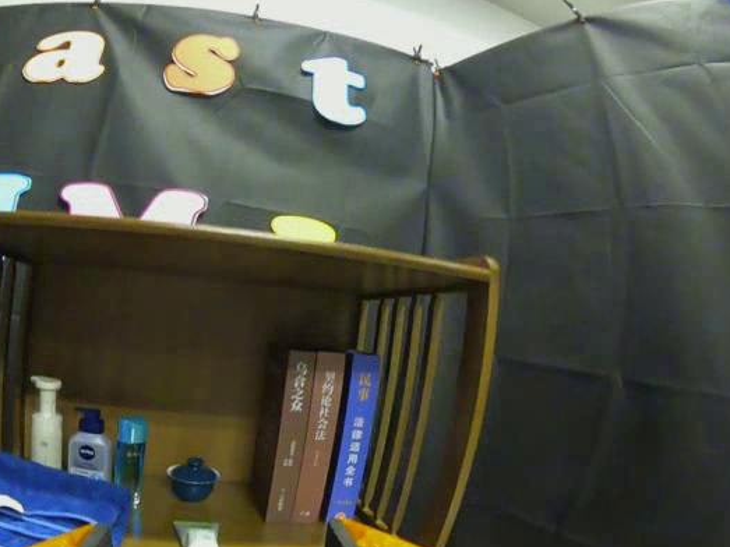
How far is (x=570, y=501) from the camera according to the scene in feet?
2.460

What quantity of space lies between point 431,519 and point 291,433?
220mm

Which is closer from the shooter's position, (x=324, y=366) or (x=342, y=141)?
(x=324, y=366)

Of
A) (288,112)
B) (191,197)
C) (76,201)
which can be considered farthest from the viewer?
(288,112)

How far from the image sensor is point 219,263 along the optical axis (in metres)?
0.495

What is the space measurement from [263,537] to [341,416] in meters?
0.203

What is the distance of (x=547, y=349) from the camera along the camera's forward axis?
937 millimetres

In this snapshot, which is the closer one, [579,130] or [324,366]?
[324,366]

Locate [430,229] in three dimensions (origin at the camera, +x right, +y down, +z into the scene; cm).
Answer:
(20.4, -15.4, 138.4)

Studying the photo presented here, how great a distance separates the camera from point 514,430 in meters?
0.931

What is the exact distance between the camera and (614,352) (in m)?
0.803

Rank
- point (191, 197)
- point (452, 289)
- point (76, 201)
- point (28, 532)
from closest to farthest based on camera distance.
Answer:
point (28, 532) → point (452, 289) → point (76, 201) → point (191, 197)

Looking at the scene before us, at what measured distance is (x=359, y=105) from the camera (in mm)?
1383

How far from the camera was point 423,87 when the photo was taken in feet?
4.936

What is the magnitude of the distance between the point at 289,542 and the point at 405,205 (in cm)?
111.0

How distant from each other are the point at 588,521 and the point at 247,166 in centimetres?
124.7

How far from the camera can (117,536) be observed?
362mm

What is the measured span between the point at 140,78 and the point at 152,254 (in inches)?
37.86

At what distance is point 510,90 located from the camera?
1232 millimetres

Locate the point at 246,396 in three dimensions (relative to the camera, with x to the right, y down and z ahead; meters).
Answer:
(-0.182, 0.222, 0.676)

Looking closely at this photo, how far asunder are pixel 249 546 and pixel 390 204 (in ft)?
3.642

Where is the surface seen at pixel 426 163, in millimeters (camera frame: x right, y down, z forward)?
(214, -401, 1437)

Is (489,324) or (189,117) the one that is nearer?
(489,324)
